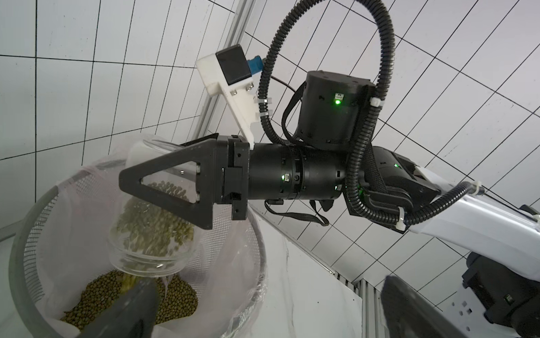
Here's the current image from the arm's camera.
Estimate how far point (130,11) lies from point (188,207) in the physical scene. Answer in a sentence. The direct distance between point (188,207) and point (130,11) works out to 15.8 inches.
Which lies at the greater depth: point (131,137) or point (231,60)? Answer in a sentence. Measured from the camera, the farther of point (131,137) and point (231,60) is point (131,137).
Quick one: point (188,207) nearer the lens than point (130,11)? yes
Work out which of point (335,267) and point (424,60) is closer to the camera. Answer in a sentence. Weighing point (335,267) against point (424,60) for camera distance, the nearer is point (424,60).
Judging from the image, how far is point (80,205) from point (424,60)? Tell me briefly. The estimated distance from point (424,60) to point (80,205) is 26.6 inches.
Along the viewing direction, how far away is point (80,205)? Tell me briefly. The camera's distance to point (80,205) comes out to 9.8 inches.
